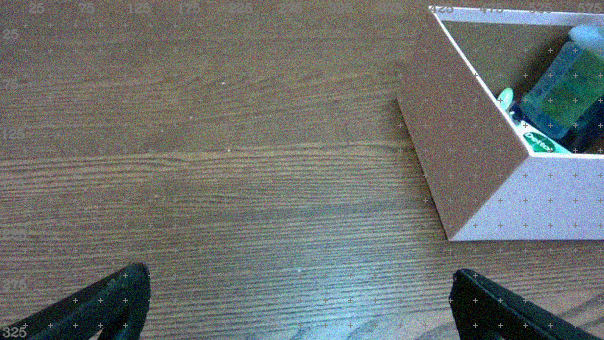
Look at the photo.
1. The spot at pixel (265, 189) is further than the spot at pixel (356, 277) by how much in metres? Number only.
0.044
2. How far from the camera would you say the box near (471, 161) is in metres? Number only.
0.212
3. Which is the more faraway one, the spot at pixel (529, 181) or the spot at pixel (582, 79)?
spot at pixel (582, 79)
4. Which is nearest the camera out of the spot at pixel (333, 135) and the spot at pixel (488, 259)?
spot at pixel (488, 259)
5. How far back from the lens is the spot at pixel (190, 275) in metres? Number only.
0.213
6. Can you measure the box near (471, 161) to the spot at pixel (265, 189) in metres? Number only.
0.160
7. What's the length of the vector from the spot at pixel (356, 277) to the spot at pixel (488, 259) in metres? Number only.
0.106
